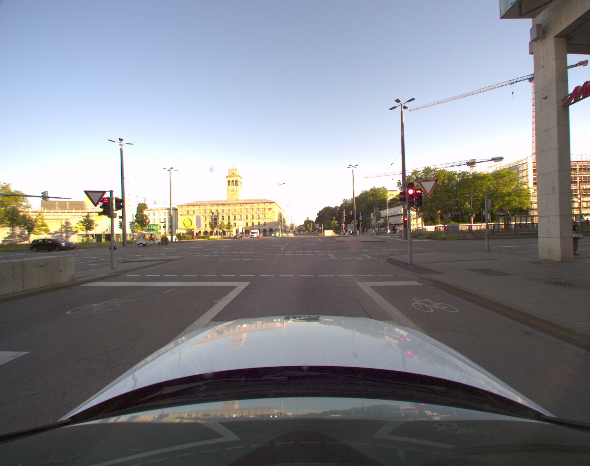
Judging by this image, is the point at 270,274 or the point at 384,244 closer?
the point at 270,274

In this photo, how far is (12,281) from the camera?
531 cm

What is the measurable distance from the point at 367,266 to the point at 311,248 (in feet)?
29.6

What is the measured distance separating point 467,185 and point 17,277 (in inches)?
3445

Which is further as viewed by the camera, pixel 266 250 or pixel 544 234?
pixel 266 250

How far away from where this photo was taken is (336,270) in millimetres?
8745

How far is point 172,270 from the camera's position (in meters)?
9.15

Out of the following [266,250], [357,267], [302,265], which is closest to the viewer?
[357,267]

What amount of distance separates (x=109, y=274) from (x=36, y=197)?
21577mm

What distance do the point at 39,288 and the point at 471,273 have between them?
1262cm

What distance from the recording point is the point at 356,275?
766cm

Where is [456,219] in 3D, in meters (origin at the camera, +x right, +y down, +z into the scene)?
(55.71, -4.10, 77.92)

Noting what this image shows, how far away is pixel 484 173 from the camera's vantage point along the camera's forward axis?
6641 centimetres

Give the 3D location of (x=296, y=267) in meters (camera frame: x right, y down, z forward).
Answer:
(-0.13, 1.51, 9.57)

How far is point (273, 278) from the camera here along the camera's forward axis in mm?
7419

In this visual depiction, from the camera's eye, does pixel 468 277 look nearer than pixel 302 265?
Yes

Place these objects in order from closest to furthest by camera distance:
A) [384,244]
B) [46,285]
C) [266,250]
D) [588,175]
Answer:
[46,285]
[266,250]
[384,244]
[588,175]

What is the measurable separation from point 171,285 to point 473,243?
867 inches

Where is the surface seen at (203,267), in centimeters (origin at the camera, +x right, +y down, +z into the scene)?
(-429, 157, 995)

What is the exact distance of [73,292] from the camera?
232 inches

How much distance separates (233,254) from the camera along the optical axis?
14.9 metres

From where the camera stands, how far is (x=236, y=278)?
23.9ft

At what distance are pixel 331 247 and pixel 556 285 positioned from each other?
13.4m
